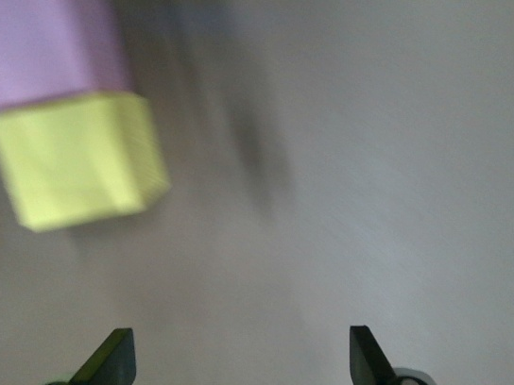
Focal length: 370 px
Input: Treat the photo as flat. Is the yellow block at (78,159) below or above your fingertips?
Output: Above.
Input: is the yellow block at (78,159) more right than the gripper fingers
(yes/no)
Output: No.
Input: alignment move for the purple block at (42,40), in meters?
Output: Left 0.094 m and up 0.132 m.
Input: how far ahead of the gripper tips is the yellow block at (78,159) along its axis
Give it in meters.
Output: 0.023 m.
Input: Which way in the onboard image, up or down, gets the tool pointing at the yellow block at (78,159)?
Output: Up.
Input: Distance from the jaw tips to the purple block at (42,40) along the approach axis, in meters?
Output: 0.022 m.
